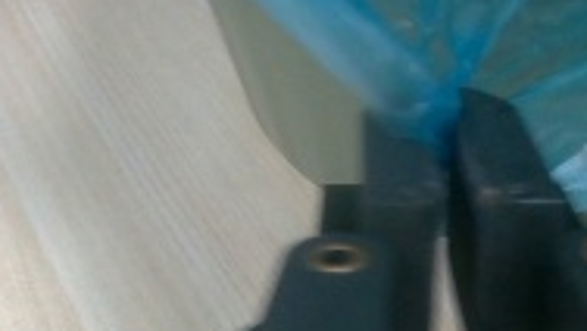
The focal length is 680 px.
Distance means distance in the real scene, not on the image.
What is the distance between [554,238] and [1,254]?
0.174 meters

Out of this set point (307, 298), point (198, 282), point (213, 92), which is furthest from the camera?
point (213, 92)

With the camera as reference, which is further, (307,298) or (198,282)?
(198,282)

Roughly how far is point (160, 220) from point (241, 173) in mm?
27

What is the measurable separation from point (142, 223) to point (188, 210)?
14 mm

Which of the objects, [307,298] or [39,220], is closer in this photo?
[307,298]

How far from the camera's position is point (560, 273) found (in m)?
0.066

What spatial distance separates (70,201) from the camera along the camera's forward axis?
211mm

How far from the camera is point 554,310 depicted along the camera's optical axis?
0.069 m

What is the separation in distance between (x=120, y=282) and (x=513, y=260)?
14.5cm

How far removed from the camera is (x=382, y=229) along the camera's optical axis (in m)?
0.077

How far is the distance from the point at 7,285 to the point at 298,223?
81mm

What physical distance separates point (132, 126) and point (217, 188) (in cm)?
3.7

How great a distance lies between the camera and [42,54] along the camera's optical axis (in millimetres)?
241

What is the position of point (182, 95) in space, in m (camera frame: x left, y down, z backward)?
(0.036, -0.024, -0.228)

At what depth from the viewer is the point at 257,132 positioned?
21.8cm

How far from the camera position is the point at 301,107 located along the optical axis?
21.1 centimetres

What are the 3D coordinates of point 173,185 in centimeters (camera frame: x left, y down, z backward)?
(3.5, 0.6, -21.1)

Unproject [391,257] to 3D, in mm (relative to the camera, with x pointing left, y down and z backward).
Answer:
(-10, 9, -69)

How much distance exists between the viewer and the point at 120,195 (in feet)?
0.693

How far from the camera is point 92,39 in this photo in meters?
0.244

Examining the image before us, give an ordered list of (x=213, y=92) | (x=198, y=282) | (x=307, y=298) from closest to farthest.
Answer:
(x=307, y=298)
(x=198, y=282)
(x=213, y=92)

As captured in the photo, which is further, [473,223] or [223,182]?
[223,182]
